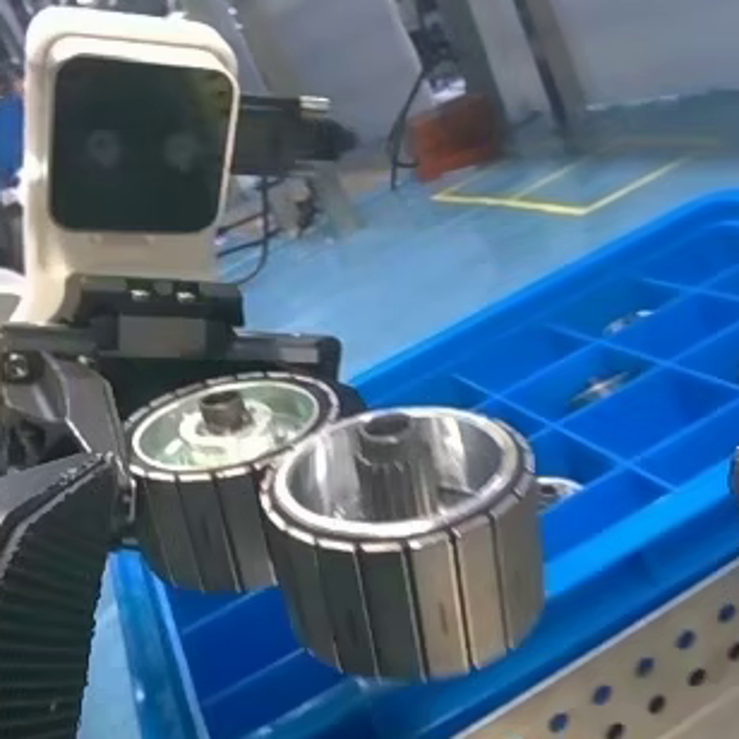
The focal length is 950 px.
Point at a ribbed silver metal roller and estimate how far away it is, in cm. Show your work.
Pixel: (406, 529)
Edge pixels: (274, 552), (538, 536)
Size in pixels = sqrt((538 - 274)^2 + (552 - 536)^2) = 264 px
True size: about 3.7 cm
Depth = focal length * true size / size in pixels = 950 * 3.7 / 264 = 13.3 cm
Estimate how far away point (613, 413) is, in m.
0.416
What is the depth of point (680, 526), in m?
0.288
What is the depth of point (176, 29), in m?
0.218
